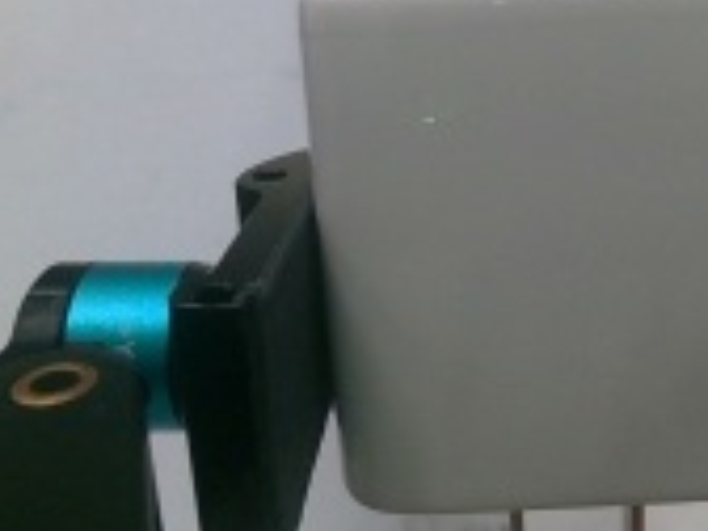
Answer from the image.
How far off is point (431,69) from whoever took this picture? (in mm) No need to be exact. 80 mm
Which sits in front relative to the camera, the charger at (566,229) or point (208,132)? the charger at (566,229)
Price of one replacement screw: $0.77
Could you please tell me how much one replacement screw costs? One replacement screw costs $0.77.
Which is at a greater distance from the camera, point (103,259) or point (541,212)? point (103,259)
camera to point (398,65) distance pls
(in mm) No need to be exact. 80 mm
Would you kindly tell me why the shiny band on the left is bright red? It's not red; it's teal blue.
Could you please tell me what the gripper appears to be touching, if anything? A pale grey object with rounded corners
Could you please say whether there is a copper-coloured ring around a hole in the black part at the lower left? Yes, there is.
